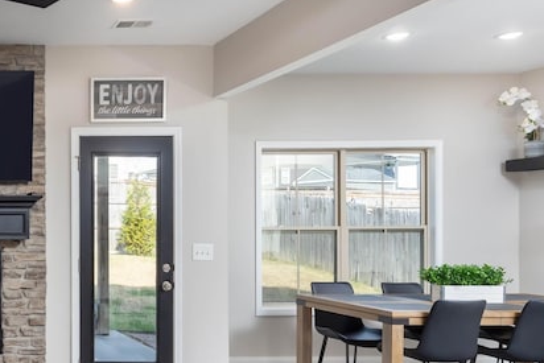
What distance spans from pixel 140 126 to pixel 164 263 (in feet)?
3.52

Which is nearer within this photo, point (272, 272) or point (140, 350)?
point (140, 350)

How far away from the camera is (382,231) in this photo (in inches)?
289

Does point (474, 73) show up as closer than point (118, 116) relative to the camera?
No

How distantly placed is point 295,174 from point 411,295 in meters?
1.59

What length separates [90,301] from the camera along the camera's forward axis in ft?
19.3

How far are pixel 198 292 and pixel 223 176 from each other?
92 cm

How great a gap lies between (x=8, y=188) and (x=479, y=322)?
3.54 meters

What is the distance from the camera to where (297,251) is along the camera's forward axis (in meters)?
7.28

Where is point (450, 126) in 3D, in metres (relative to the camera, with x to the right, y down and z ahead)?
(1.65, -0.51, 7.28)

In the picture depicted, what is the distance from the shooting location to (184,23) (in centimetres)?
532

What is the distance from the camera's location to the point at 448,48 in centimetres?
618

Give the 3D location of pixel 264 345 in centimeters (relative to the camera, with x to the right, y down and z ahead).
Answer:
(-7, 150, 709)

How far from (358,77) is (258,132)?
1060 mm

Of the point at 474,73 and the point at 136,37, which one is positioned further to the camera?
the point at 474,73

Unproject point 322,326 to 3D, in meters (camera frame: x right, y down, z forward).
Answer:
(0.42, 1.20, 6.44)

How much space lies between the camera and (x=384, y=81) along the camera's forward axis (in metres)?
7.27

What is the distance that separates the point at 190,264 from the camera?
598 centimetres

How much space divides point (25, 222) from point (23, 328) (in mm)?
807

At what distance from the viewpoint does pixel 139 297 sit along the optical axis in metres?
5.96

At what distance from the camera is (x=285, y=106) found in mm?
7184
